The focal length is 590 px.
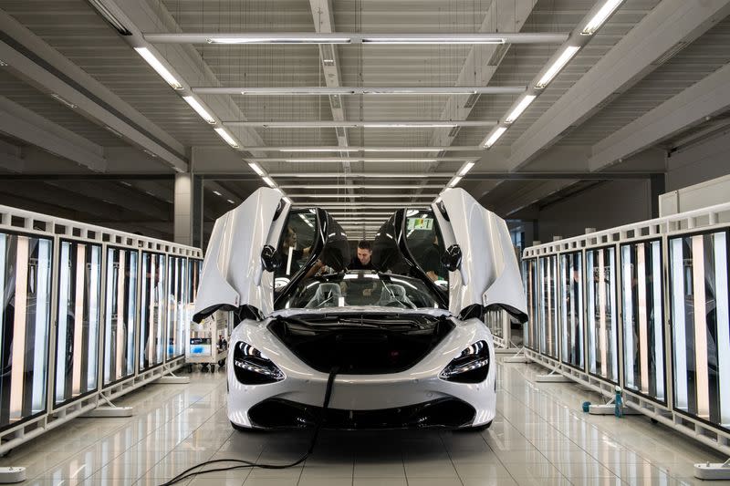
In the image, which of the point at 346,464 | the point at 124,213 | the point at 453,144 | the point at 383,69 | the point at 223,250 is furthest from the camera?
the point at 124,213

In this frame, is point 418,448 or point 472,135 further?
point 472,135

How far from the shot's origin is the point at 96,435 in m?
4.47

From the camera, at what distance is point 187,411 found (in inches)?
207

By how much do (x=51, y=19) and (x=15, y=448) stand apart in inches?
213

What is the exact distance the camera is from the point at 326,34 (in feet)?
18.3

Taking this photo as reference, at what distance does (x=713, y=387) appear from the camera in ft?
12.2

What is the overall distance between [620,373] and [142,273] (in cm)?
484

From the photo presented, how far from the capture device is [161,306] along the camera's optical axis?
693 centimetres

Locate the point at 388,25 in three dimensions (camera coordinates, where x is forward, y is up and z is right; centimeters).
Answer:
(739, 275, 29)

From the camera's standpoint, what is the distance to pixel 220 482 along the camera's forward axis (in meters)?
3.27

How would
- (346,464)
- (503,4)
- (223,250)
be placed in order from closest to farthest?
1. (346,464)
2. (223,250)
3. (503,4)

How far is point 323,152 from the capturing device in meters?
13.9

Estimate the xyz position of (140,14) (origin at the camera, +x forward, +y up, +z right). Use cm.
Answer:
(651, 254, -250)

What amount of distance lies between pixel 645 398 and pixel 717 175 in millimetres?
8586

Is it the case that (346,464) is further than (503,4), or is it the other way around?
(503,4)

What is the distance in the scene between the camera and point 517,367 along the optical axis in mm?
8289

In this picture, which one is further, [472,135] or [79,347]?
[472,135]

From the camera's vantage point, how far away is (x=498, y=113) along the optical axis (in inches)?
439

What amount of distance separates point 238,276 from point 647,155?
41.5ft

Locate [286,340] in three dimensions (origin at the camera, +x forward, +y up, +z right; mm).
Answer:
(3736, -622, -503)

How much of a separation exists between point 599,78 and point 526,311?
5948 mm

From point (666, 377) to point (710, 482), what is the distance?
1159mm
